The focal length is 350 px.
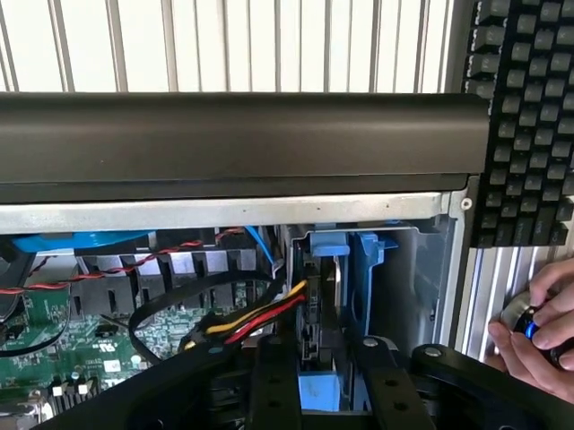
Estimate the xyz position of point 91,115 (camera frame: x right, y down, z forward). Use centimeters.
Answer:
(-6.7, -3.6, 12.0)

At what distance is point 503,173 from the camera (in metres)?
0.29

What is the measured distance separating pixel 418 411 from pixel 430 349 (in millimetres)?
35

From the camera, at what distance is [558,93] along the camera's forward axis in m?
0.28

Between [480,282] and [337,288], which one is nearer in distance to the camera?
[337,288]

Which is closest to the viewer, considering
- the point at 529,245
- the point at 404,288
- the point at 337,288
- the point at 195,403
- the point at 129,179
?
the point at 195,403

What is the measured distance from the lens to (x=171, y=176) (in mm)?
126

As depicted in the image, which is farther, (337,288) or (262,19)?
(262,19)

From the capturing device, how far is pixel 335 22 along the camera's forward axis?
0.29 m

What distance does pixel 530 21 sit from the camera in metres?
0.26

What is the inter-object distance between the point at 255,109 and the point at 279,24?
193mm

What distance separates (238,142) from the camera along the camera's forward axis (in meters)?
0.13

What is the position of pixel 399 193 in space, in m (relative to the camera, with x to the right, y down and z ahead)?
(0.045, -0.010, 0.140)

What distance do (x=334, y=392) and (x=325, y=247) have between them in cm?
8.2

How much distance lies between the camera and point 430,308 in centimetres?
17.9

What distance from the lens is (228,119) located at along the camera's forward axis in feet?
0.41

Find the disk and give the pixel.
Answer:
(329, 309)

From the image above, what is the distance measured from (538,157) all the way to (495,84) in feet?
0.24
